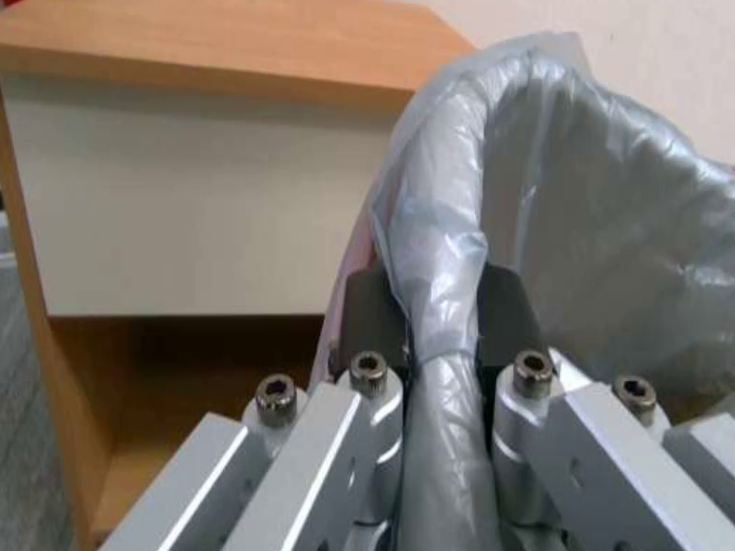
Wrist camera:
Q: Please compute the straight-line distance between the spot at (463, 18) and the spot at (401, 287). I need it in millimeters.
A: 663 millimeters
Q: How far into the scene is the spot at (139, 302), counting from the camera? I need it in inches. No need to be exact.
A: 15 inches
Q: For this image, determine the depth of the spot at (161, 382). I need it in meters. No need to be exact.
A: 0.62 meters
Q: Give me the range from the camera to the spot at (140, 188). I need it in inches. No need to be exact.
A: 13 inches
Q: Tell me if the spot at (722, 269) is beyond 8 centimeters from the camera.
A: Yes
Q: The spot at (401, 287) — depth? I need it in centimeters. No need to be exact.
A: 10 centimeters
